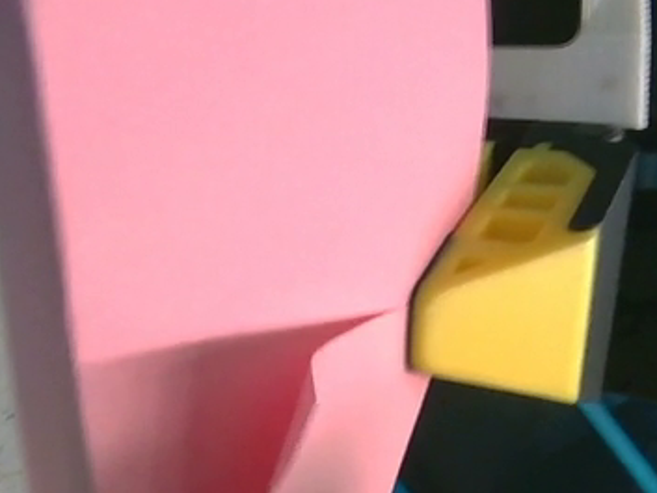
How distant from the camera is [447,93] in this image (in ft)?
0.426

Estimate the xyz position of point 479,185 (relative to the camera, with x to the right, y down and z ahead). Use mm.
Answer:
(33, -13, 159)

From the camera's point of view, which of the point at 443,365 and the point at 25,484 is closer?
the point at 443,365

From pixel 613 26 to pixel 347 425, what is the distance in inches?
4.72

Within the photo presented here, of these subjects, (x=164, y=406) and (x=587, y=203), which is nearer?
(x=164, y=406)

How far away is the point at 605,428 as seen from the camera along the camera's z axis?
691 millimetres

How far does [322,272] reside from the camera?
109 mm

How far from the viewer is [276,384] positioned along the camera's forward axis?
0.104 metres

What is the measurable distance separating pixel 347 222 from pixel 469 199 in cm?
4.1

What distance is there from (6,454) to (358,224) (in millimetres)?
397

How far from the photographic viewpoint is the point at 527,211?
14.1 centimetres

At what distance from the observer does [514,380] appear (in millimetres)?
133

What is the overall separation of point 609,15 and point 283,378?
0.125 metres

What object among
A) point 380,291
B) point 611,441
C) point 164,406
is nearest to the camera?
point 164,406

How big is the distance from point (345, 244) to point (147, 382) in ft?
0.125

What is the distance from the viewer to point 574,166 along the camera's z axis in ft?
0.504

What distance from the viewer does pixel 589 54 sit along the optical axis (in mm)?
179

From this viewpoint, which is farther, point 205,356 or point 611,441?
point 611,441

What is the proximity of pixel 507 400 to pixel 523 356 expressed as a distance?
626 millimetres

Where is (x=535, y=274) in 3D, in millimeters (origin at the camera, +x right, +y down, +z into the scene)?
(36, 5, 128)

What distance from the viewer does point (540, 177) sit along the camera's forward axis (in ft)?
0.512

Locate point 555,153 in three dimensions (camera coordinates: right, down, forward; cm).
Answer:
(4.9, -2.0, 16.0)

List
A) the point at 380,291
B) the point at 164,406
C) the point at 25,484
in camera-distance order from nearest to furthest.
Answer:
the point at 164,406 < the point at 380,291 < the point at 25,484
